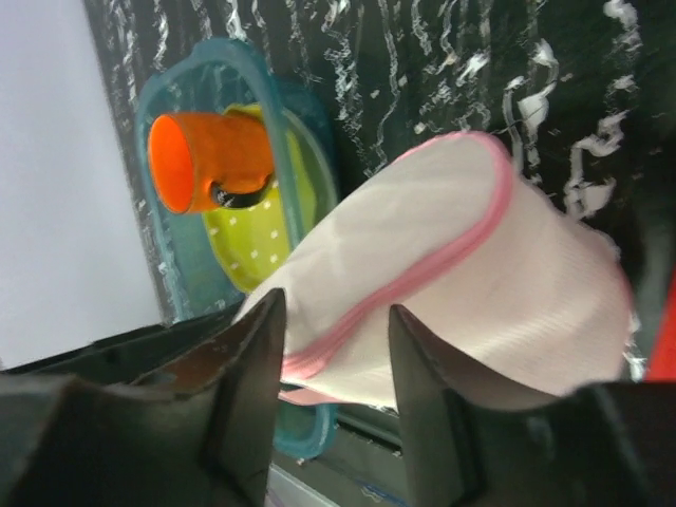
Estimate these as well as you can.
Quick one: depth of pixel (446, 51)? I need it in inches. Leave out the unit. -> 10.7
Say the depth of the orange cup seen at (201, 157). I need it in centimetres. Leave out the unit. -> 33.0
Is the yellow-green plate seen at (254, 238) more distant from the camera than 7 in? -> Yep
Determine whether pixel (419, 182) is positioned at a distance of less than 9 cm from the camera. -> Nope
